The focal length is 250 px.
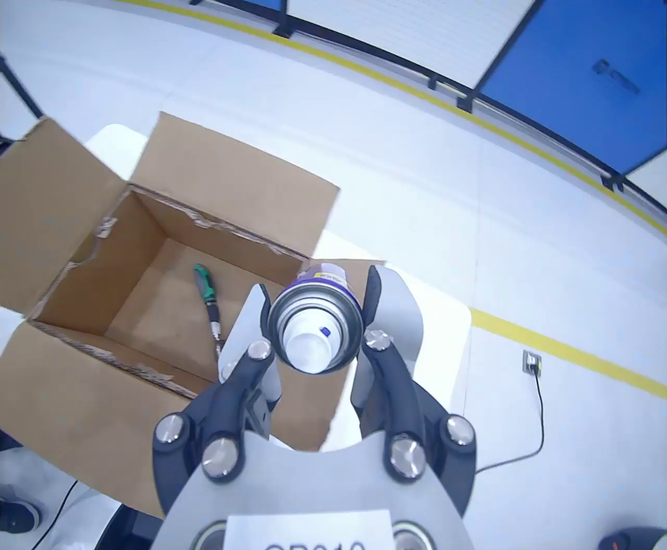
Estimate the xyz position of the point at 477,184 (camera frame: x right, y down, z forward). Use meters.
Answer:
(1.010, -0.617, 1.619)

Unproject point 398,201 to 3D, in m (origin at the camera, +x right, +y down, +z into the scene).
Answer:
(0.423, -0.437, 1.451)

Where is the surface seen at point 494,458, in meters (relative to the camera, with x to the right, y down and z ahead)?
(0.721, 0.764, 1.037)

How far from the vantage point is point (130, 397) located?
28.5 cm

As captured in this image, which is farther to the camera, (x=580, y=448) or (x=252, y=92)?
(x=252, y=92)

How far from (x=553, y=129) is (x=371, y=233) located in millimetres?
1877

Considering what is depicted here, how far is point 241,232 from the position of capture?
1.224 ft

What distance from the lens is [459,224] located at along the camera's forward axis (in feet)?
4.830

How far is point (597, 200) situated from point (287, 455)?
2.845 m

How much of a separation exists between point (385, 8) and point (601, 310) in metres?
2.377

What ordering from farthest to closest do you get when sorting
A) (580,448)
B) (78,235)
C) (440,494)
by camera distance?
(580,448) > (78,235) > (440,494)

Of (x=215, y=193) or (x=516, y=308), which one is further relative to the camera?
(x=516, y=308)

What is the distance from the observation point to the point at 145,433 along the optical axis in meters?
0.275

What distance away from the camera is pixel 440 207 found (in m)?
1.493

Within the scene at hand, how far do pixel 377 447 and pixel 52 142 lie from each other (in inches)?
18.06

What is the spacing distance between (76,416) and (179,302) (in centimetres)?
23.1

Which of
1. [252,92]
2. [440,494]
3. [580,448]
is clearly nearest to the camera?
[440,494]

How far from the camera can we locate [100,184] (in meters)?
0.340

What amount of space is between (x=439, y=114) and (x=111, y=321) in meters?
2.235

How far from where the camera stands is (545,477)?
1065 millimetres

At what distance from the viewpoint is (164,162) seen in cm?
36.8

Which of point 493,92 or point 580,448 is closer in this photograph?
point 580,448

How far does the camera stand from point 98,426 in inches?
10.57
